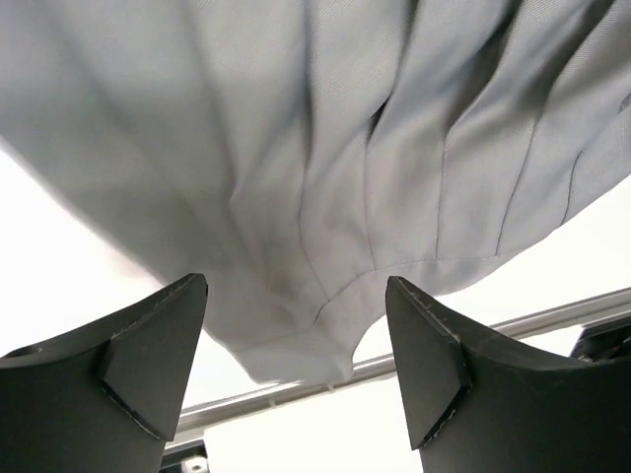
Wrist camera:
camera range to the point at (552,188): 26.1 centimeters
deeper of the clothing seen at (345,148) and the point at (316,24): the clothing seen at (345,148)
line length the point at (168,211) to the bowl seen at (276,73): not in the image
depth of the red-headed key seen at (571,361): not in this picture
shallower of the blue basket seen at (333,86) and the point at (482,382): blue basket not visible
